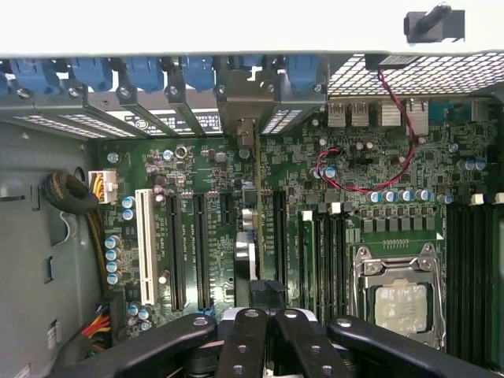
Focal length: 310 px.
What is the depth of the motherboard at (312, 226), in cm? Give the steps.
Physical size ≈ 30.8 cm
Edges: (104, 218), (485, 233)
Size in pixels = √((485 - 104)² + (233 - 218)²) = 381 px
Depth = focal length · physical size / size in pixels = 310 · 30.8 / 381 = 25.1 cm
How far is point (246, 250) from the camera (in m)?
0.174
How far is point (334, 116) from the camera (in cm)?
22.9
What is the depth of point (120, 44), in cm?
8.8
